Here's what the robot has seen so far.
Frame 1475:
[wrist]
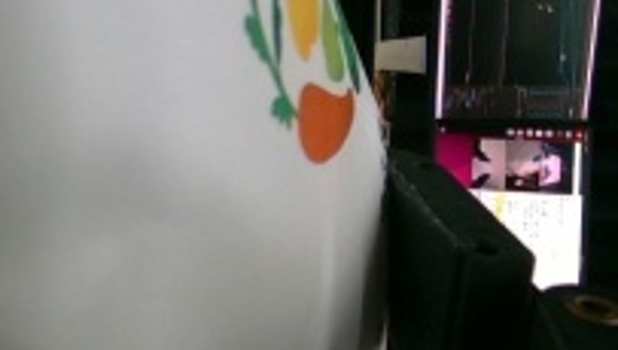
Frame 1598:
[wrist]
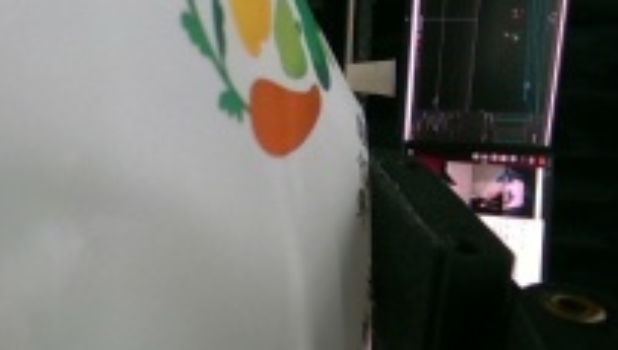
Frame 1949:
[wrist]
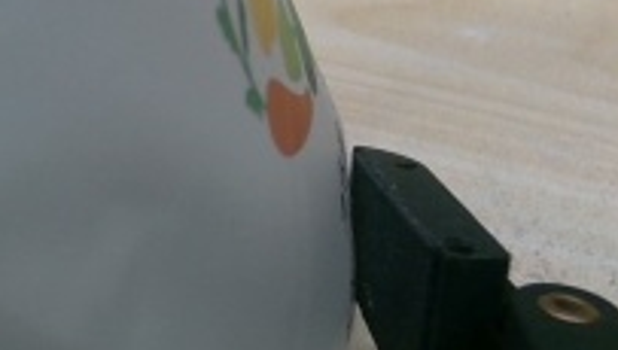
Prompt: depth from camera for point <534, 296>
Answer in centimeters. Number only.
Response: 7.7

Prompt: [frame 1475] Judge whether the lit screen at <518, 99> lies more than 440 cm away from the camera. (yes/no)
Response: No.

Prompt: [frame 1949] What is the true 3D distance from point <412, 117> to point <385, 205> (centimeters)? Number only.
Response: 7.1

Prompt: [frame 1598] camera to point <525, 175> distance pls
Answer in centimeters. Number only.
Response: 194.2

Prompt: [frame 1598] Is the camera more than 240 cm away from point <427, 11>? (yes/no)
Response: No.

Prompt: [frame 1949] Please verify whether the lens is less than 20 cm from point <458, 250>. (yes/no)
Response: Yes.

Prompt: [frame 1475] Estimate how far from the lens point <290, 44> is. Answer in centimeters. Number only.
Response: 8.2

